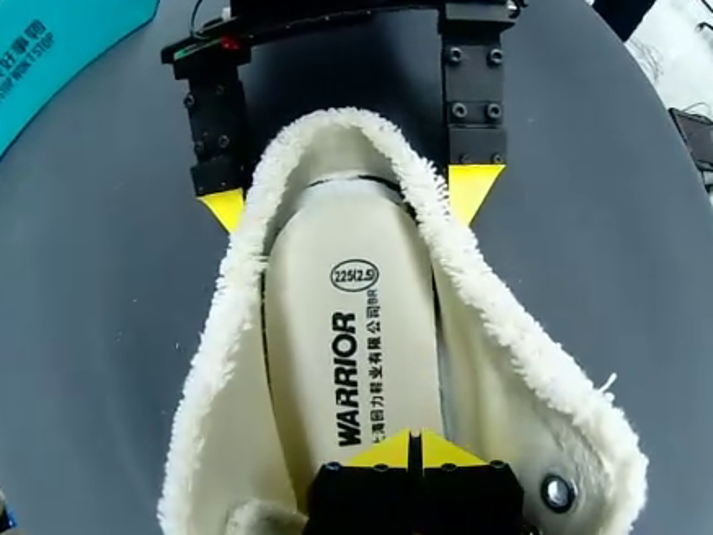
Query: which is deeper the point at (403, 13) or the point at (154, 372)
Result: Looks like the point at (403, 13).
Query: which is deeper the point at (612, 393) or the point at (643, 80)
Result: Looks like the point at (643, 80).
Query: Judge whether the point at (212, 292) lies more than 200mm away from the camera. Yes or no?
Result: No.
Query: Distance of the point at (614, 384) from the lens? I need it in millimetres.
Result: It's 129mm away.
